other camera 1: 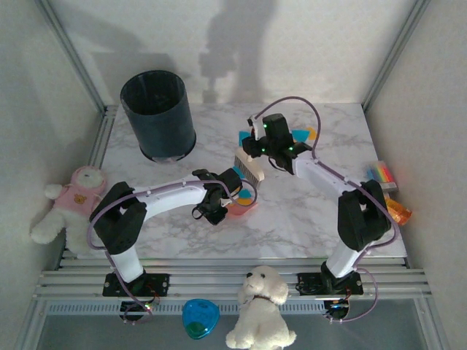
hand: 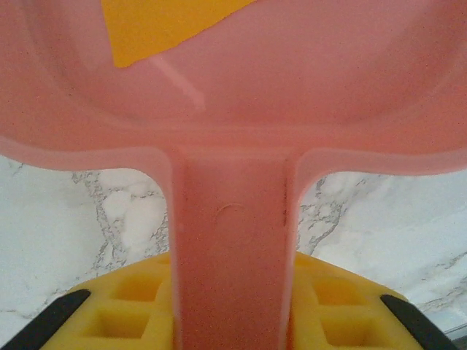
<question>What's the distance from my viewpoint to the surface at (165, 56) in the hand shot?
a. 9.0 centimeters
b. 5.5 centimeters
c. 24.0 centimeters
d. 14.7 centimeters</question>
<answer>a. 9.0 centimeters</answer>
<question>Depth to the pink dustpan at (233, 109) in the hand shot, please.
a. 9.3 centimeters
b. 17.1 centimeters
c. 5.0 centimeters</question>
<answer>a. 9.3 centimeters</answer>
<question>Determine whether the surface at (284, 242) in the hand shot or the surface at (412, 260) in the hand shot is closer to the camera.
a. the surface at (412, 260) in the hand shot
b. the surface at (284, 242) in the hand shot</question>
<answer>b. the surface at (284, 242) in the hand shot</answer>
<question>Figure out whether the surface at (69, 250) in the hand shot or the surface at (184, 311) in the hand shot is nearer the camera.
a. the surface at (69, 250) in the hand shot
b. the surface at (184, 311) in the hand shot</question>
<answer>b. the surface at (184, 311) in the hand shot</answer>
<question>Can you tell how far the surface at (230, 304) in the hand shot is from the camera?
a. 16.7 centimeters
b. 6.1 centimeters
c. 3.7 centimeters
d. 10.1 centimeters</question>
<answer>b. 6.1 centimeters</answer>
